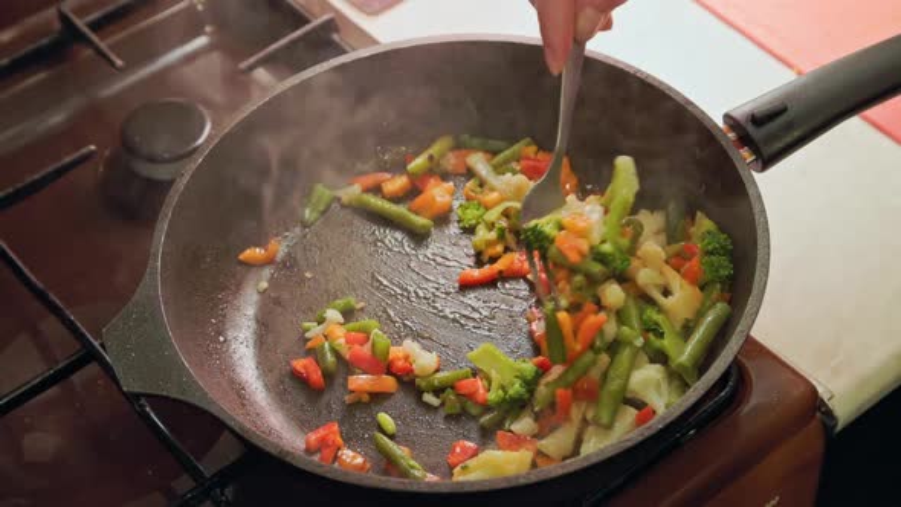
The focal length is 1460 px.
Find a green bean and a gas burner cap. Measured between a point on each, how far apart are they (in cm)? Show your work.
Green bean: pixel (617, 377), depth: about 67.0 cm
Gas burner cap: pixel (165, 130), depth: about 75.4 cm
Offset in the image plane: about 25.5 cm
Depth offset = 75.4 - 67.0 = 8.4 cm
Straight-line distance = sqrt(offset in the image plane^2 + depth offset^2) = sqrt(25.5^2 + 8.4^2) = 26.8 cm
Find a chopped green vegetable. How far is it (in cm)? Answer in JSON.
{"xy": [620, 199], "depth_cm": 72.3}
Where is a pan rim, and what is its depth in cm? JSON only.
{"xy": [533, 474], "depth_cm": 57.6}
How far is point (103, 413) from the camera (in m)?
0.683
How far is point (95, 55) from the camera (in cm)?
82.6
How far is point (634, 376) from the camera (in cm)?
67.2
